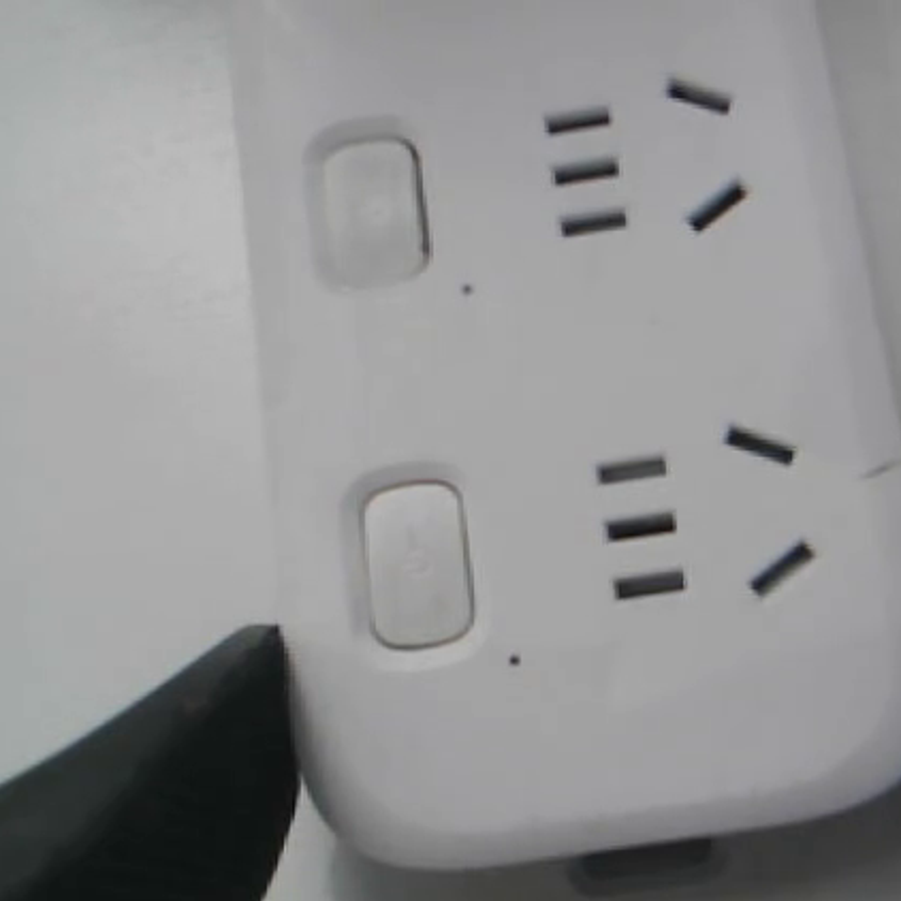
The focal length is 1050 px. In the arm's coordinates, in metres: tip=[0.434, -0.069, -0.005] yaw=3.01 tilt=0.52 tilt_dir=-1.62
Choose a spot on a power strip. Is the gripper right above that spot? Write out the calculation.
Power strip: pixel (588, 703)
Where the gripper would land: (619, 745)
Offset right in the picture ≈ -0.003 m
Offset up in the picture ≈ 0.006 m
Picture right, in the arm's axes = (cos(yaw), sin(yaw)) = (cos(3.01), sin(3.01)) = (-0.991, 0.131)
Picture up, in the arm's axes = (-sin(yaw), cos(yaw)) = (-0.131, -0.991)
Move = offset right * picture right + offset up * picture up = -0.003 * (-0.991, 0.131) + 0.006 * (-0.131, -0.991) = (0.002, -0.006) m
Target = tip + move = (0.434, -0.069) + (0.002, -0.006) = (0.436, -0.075) m
Distance to move = sqrt(0.002^2 + (-0.006)^2) = 0.006 m
Lined up (within 0.02 m)? 0.006 < 0.02, so yes
